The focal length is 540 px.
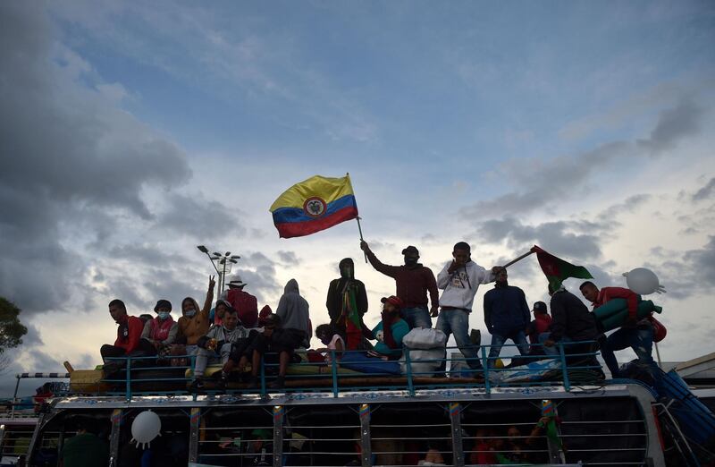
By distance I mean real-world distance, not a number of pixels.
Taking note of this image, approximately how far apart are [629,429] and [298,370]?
16.8 feet

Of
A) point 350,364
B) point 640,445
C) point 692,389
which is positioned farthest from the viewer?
point 692,389

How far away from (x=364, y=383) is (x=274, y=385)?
1492mm

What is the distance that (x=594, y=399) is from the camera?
7895mm

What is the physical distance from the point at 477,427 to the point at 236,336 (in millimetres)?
4482

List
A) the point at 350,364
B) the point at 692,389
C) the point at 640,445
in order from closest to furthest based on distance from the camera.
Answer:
the point at 640,445 < the point at 350,364 < the point at 692,389

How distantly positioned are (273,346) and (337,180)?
4.26m

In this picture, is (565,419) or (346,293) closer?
(565,419)

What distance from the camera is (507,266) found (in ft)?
31.0

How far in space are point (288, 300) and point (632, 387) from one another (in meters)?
5.53

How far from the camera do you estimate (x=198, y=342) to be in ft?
30.3

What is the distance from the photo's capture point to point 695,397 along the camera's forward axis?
826 centimetres

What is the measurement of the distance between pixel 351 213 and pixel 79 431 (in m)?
6.46

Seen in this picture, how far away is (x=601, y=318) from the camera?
876 cm

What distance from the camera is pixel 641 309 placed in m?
8.61

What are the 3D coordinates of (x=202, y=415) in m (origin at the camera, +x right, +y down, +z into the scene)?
(-2.62, 3.07, 9.20)

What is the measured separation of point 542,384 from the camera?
8234 millimetres

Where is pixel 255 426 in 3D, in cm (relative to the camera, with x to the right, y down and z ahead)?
(-174, 327, 926)

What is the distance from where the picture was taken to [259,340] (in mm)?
9125

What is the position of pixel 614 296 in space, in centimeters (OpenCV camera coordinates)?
(415, 102, 880)

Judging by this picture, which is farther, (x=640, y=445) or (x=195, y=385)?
(x=195, y=385)

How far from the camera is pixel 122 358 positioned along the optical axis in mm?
9586

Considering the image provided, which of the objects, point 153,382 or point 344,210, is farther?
point 344,210
